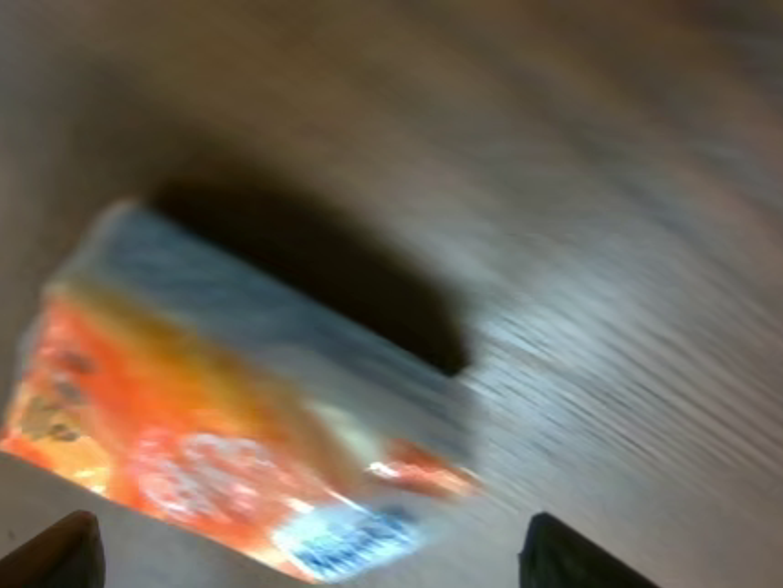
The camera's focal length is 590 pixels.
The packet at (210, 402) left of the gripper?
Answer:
yes
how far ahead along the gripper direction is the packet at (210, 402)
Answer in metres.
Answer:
0.015 metres
